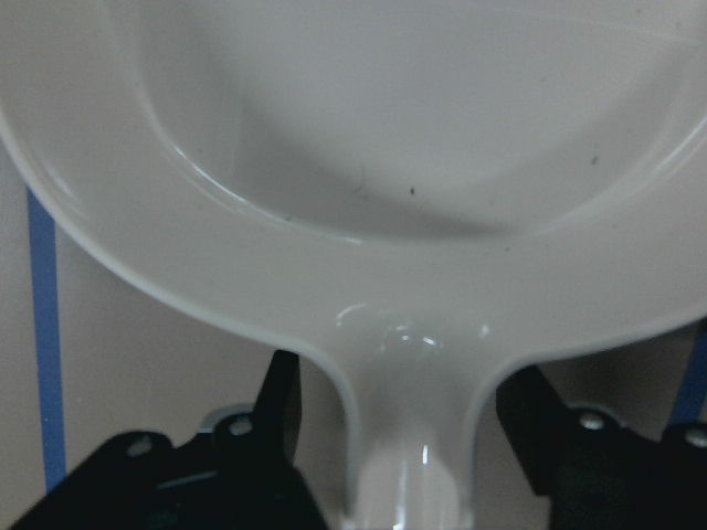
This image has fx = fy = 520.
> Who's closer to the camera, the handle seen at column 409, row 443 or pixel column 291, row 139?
handle seen at column 409, row 443
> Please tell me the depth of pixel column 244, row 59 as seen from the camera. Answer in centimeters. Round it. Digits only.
16
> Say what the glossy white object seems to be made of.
Glazed ceramic or smooth plastic
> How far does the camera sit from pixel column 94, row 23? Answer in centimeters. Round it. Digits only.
15
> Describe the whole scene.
A glossy white spoon-shaped object fills the upper part of the view, with its narrow handle running down between two black gripper fingers. A few tiny dark specks dot its hollow. Behind it is a plain greyish-beige surface with a blue stripe near each side.
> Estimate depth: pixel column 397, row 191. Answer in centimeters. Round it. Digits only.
16
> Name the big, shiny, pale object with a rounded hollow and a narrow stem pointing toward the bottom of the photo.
A white spoon, or a spoon rest
